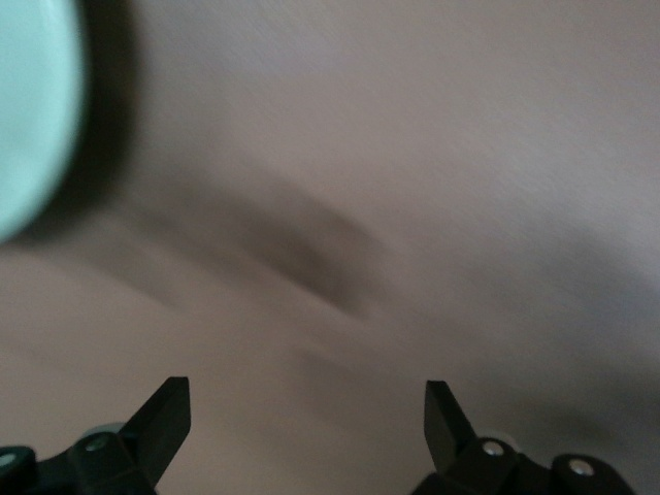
Of the two, the surface at column 434, row 321 and the surface at column 596, row 163, the farther is the surface at column 434, row 321.
Seen from the camera, the surface at column 89, row 330 lies at a depth of 21.7 centimeters.
In this photo, of the surface at column 587, row 469 and the surface at column 118, row 306, the one closer to the camera is the surface at column 587, row 469.
The distance from the camera to the surface at column 11, row 321 is 21.8 centimeters.
In this image, the depth of the surface at column 343, row 307 is roughly 20.2 centimeters.
